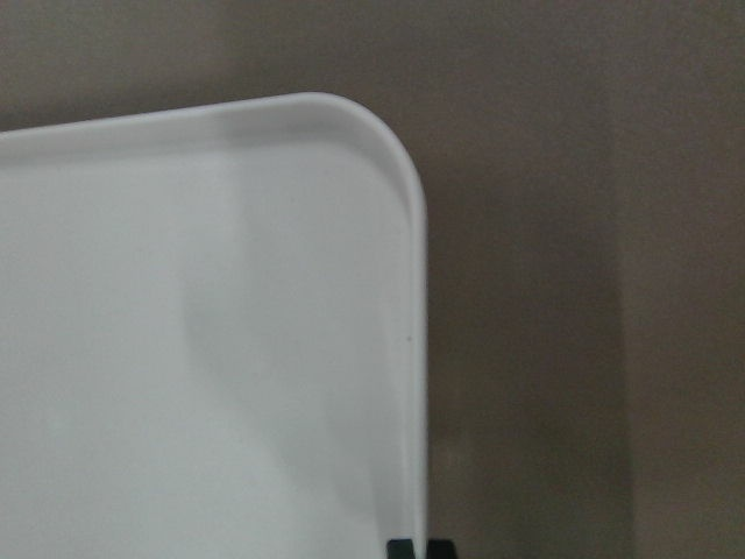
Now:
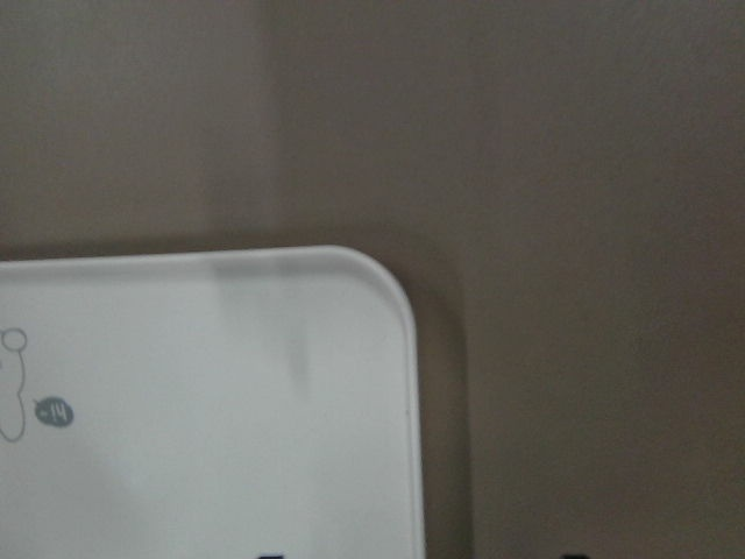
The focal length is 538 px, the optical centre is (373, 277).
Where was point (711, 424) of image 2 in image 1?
out of view
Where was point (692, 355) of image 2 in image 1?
out of view
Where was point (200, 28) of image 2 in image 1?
out of view
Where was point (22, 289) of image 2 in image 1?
out of view
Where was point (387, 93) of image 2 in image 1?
out of view
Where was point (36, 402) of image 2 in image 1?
out of view
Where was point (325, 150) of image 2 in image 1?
out of view
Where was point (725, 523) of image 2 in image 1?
out of view
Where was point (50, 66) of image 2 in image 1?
out of view
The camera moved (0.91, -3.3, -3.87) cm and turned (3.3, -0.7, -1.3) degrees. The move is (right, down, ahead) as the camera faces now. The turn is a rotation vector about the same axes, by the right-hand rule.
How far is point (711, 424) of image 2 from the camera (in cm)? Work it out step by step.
Same point in image 1: out of view, so can't triangulate
Estimated depth ≈ 18.0 cm
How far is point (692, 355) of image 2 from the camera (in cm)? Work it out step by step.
Same point in image 1: out of view, so can't triangulate
Estimated depth ≈ 18.0 cm
